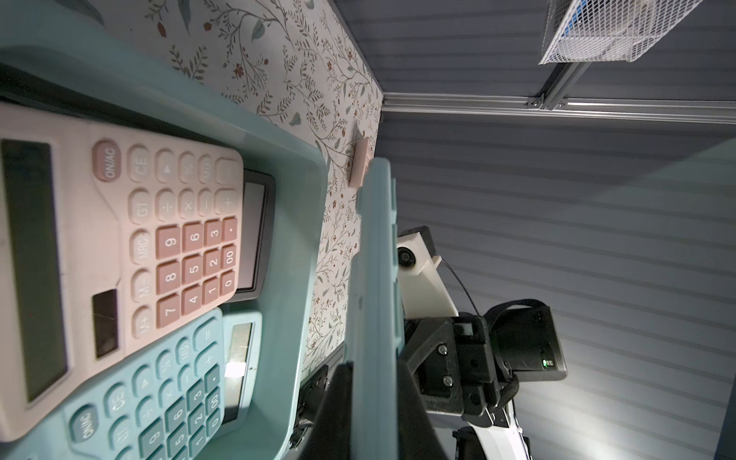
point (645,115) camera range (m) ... 0.614
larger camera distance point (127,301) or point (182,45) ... point (182,45)
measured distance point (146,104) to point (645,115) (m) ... 0.933
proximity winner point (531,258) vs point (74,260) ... point (74,260)
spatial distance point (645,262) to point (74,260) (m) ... 0.959
